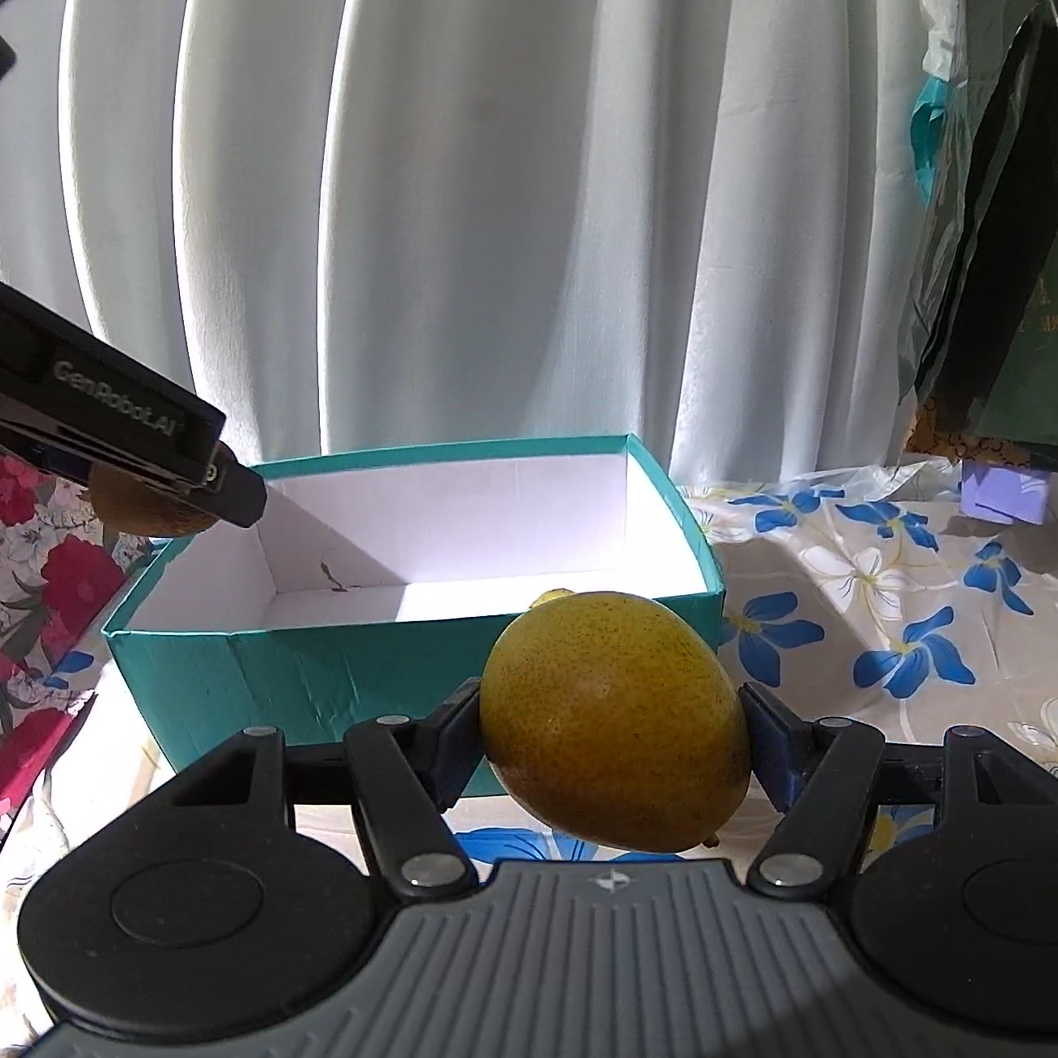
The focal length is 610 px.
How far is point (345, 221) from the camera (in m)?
0.416
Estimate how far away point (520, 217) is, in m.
0.467
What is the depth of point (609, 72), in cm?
40.2
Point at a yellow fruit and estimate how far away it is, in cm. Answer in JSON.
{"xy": [614, 721], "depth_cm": 10.3}
